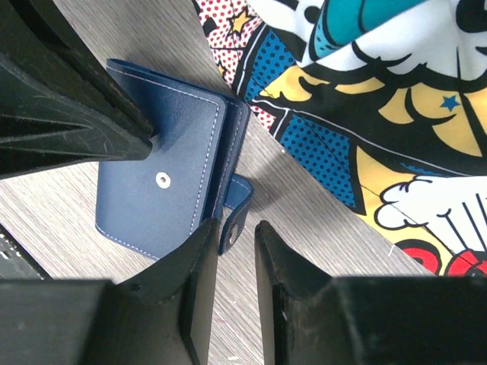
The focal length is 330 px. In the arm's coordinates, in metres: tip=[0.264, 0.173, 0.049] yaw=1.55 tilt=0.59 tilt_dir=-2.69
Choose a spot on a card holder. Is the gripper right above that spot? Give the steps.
Card holder: at (165, 192)
Spot straight below the gripper: (250, 203)
Offset right in the image ≈ -0.046 m
Offset up in the image ≈ 0.004 m
Image right, in the arm's axes = (cos(yaw), sin(yaw)) = (cos(1.55), sin(1.55)) = (0.021, 1.000)
Image up, in the arm's axes = (-sin(yaw), cos(yaw)) = (-1.000, 0.021)
Move = offset right · image right + offset up · image up = -0.046 · (0.021, 1.000) + 0.004 · (-1.000, 0.021) = (-0.005, -0.046) m
Goal = tip + move = (0.264, 0.173) + (-0.005, -0.046) = (0.259, 0.127) m
Length of the move = √((-0.005)² + (-0.046)²) = 0.046 m
Lined up (within 0.02 m)? 0.046 ≥ 0.02, so no
